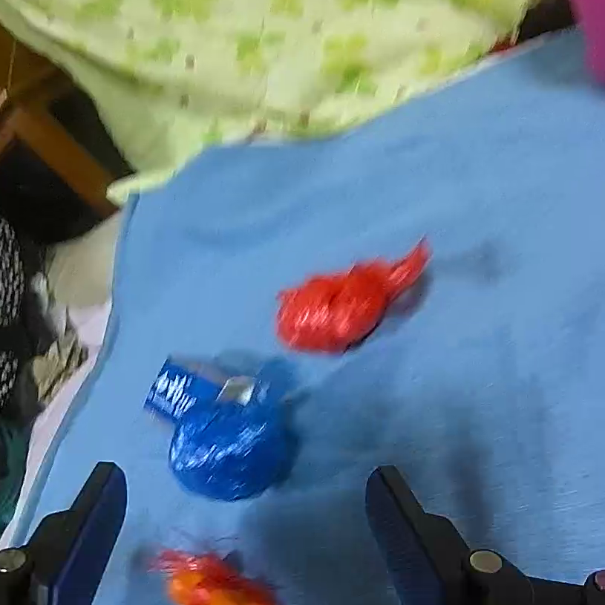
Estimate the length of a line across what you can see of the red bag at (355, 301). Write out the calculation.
Real span ≈ 4.5 cm
Endpoints: (345, 270), (367, 336)
Span in the image = sqrt((367 - 345)^2 + (336 - 270)^2) = 70 px
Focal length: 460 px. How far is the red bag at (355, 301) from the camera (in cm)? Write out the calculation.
Depth = focal length * real span / span in the image = 460 * 4.5 / 70 = 29.6 cm
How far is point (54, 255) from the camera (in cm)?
99.1
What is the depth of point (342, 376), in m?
0.300
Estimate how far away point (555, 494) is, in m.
0.158
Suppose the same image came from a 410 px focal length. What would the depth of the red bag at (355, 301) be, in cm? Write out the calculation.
Depth = focal length * real span / span in the image = 410 * 4.5 / 70 = 26.4 cm
